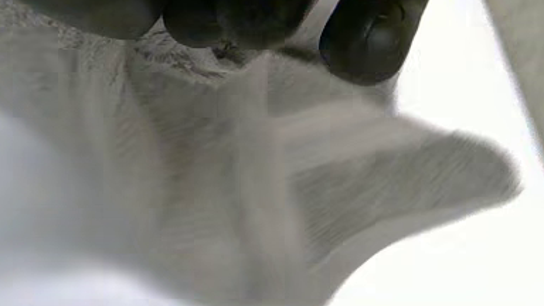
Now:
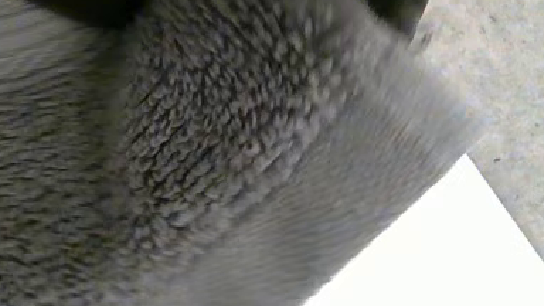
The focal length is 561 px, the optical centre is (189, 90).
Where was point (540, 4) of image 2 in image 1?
out of view
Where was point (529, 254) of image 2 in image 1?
out of view
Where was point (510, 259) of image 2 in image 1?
out of view
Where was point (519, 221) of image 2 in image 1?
out of view
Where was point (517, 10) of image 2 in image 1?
out of view
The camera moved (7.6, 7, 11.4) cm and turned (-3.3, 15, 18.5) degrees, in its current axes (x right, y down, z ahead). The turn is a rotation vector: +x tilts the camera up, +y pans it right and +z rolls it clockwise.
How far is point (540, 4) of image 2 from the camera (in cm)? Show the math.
In image 1: out of view, so can't triangulate
Depth ≈ 45.4 cm
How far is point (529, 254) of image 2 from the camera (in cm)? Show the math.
In image 1: out of view, so can't triangulate
Depth ≈ 46.7 cm
